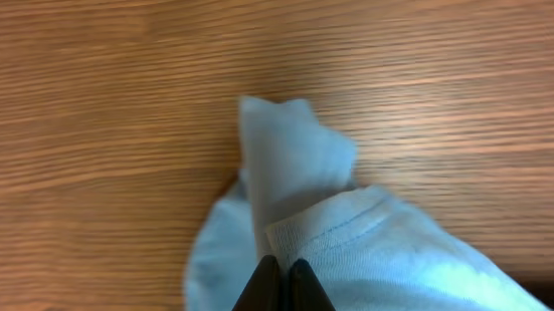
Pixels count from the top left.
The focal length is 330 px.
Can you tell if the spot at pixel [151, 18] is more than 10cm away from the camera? Yes.
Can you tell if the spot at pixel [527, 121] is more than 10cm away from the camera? Yes.
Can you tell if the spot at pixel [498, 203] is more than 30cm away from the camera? No.
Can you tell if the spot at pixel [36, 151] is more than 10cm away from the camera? Yes.
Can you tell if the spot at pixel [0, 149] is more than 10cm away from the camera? Yes.
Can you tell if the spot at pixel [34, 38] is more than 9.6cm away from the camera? Yes.
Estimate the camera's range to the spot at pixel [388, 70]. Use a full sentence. Judging by eye, the spot at pixel [388, 70] is 19cm from the camera.
